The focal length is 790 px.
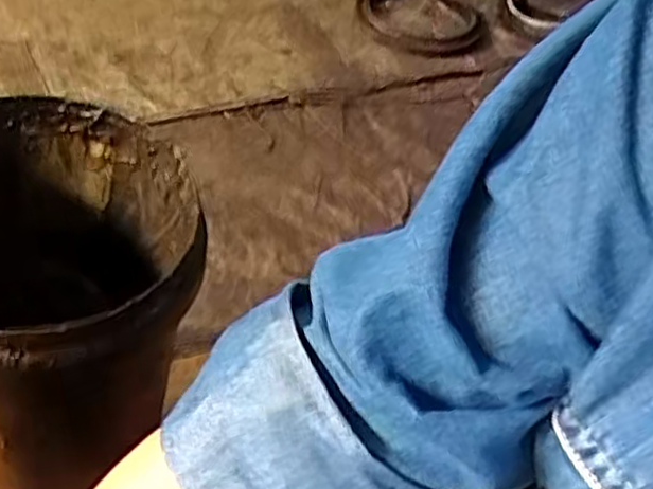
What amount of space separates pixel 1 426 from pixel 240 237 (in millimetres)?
483

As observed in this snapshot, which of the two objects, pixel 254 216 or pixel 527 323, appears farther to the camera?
pixel 254 216

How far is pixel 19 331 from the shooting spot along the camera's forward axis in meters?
0.518

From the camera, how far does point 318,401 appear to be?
0.289m

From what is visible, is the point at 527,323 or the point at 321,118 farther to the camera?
the point at 321,118

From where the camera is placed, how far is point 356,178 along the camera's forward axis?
1181 millimetres

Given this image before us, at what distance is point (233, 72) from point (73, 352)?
0.753 meters

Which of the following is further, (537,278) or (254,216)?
(254,216)

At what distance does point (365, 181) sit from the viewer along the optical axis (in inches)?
46.62

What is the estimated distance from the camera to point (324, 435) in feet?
0.942

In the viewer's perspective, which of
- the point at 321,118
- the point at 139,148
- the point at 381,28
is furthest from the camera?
the point at 381,28

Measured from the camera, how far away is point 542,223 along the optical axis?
0.849ft

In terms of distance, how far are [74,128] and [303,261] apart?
17.20 inches

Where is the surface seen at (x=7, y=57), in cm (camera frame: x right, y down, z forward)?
(-45.2, -26.9, 107.7)

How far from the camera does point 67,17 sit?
3.702ft

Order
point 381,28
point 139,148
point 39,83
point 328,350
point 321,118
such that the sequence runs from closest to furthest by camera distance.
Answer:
point 328,350 < point 139,148 < point 39,83 < point 321,118 < point 381,28

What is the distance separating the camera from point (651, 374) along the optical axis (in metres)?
0.258

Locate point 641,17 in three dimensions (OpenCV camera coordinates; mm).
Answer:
(86, -63, 249)

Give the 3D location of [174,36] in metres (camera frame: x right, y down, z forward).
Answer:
(-0.230, -0.313, 1.185)

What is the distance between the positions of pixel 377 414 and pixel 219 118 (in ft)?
2.943

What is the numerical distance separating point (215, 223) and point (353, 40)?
1.856ft

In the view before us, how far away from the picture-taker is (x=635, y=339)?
0.249 metres

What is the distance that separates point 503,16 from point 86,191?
1.114 metres
